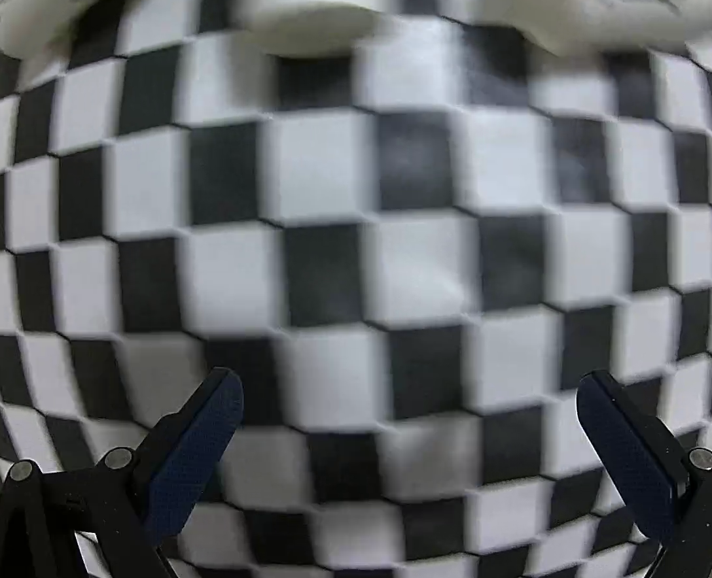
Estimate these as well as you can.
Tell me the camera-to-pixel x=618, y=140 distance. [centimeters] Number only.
12.4

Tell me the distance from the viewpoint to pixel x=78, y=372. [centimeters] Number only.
13.1

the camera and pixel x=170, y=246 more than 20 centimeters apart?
no

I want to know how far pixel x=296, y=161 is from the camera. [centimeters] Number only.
12.4

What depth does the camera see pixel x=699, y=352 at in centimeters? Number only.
13.7

